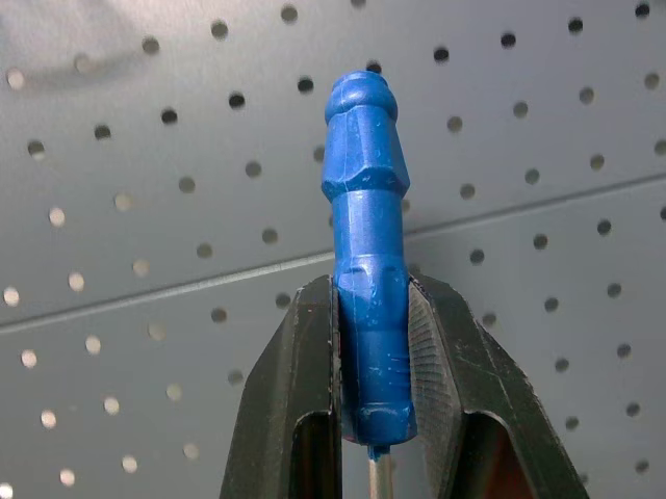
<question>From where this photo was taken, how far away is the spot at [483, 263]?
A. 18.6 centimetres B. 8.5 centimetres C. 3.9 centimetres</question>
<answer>A. 18.6 centimetres</answer>
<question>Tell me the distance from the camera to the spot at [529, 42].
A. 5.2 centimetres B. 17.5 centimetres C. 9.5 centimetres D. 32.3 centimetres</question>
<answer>B. 17.5 centimetres</answer>
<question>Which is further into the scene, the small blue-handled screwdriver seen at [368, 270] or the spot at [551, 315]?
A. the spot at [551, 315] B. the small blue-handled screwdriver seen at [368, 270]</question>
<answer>A. the spot at [551, 315]</answer>
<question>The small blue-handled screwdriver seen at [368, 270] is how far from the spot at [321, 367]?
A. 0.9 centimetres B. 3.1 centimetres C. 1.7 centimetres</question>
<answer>B. 3.1 centimetres</answer>
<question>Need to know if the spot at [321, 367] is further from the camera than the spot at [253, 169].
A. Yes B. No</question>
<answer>B. No</answer>
